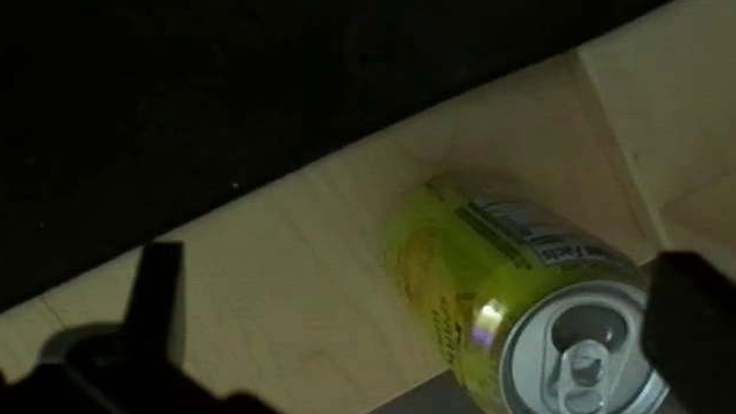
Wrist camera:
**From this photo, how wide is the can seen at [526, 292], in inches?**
2.4 inches

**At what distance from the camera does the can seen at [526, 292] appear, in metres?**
0.243 metres

